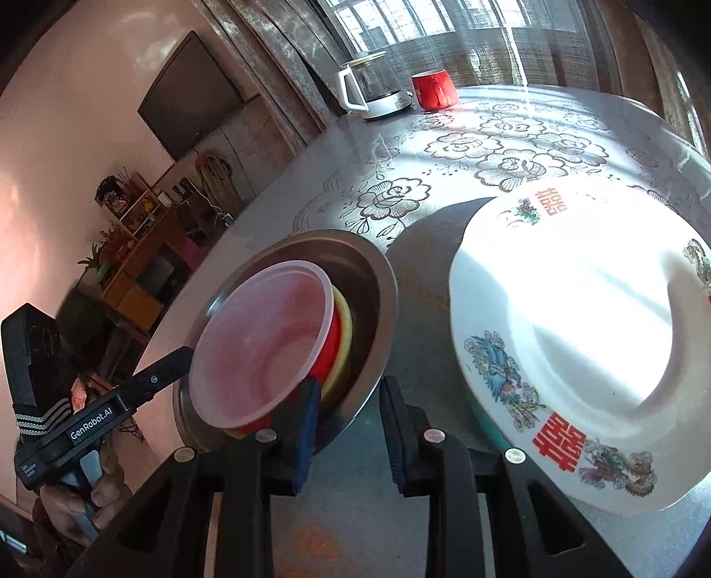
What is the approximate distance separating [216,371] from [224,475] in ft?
0.402

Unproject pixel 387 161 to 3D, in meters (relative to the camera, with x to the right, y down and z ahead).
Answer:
(0.056, -0.220, 0.357)

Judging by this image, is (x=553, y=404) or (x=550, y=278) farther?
(x=550, y=278)

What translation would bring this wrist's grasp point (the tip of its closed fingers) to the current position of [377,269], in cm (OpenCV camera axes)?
(1.4, -5.9, 2.0)

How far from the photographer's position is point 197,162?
1545mm

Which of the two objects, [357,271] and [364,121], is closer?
[357,271]

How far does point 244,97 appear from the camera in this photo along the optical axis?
1027 millimetres

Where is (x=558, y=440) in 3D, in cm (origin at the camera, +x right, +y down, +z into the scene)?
(7.2, 4.5, 6.6)

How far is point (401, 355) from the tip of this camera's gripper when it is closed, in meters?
0.054

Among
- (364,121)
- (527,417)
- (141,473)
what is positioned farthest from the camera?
(364,121)

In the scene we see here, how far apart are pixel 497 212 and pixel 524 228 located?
0.064 ft

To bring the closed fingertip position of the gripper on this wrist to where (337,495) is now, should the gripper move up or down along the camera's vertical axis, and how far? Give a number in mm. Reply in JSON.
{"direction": "down", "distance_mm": 71}

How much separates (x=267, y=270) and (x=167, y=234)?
2691 mm

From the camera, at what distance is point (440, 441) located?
0.072 meters

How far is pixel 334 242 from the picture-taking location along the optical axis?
0.184 m

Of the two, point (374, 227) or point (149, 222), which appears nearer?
point (374, 227)

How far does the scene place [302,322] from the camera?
0.186 meters

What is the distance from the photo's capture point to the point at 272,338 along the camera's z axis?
19.3 centimetres

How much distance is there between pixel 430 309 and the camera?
18.3 cm

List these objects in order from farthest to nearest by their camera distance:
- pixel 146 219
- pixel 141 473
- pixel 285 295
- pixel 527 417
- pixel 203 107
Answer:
pixel 146 219 → pixel 203 107 → pixel 141 473 → pixel 285 295 → pixel 527 417

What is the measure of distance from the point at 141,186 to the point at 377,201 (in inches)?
122.46

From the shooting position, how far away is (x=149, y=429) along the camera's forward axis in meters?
0.242

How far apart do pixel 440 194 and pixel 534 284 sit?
0.167 metres

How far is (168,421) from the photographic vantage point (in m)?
0.234

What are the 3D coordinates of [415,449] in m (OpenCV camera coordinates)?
(0.020, 0.041, 0.072)

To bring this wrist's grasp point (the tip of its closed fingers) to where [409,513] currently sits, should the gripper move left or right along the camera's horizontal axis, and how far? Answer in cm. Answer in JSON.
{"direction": "right", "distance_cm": 3.0}

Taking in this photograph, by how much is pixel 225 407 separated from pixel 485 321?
0.152m
